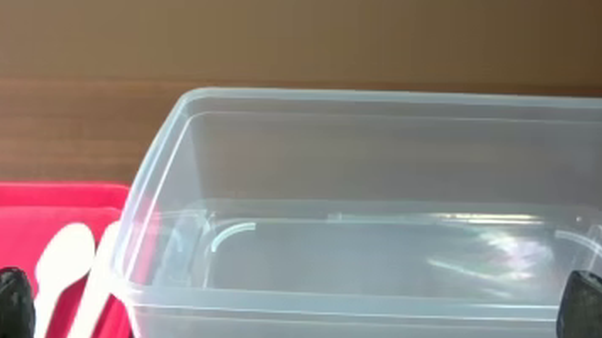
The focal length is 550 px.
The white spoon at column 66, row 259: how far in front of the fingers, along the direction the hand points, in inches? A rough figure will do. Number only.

8

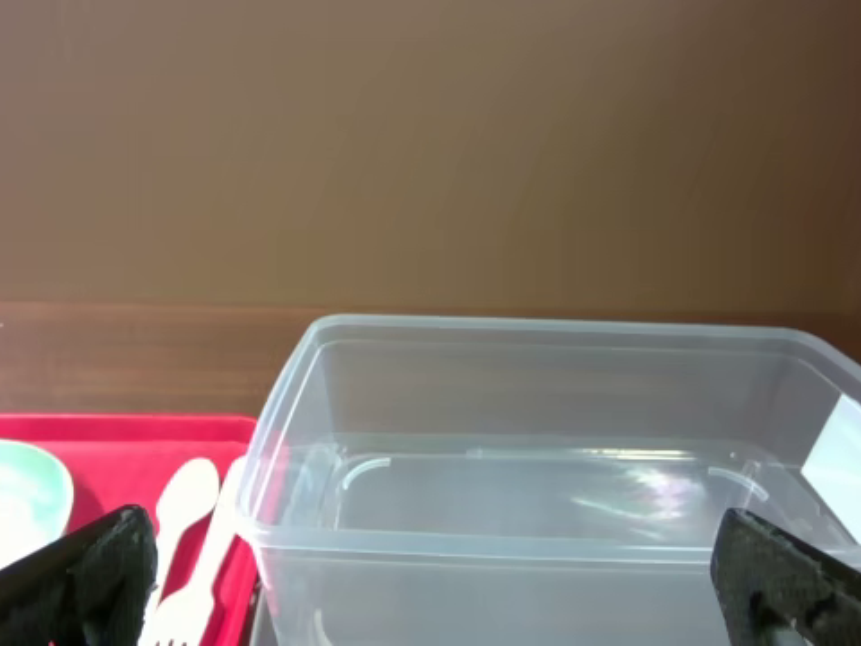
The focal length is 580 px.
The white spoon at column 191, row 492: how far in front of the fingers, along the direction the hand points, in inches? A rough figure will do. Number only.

8

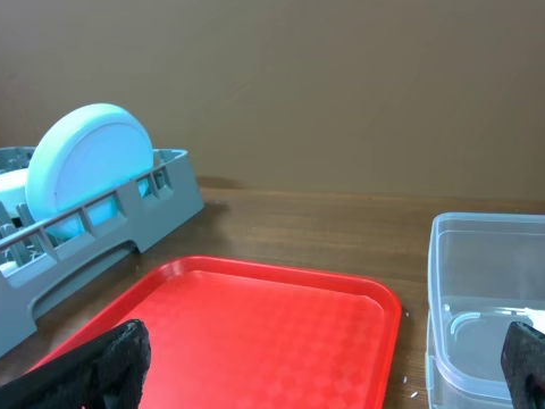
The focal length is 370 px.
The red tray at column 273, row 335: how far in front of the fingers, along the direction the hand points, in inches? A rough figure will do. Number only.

8

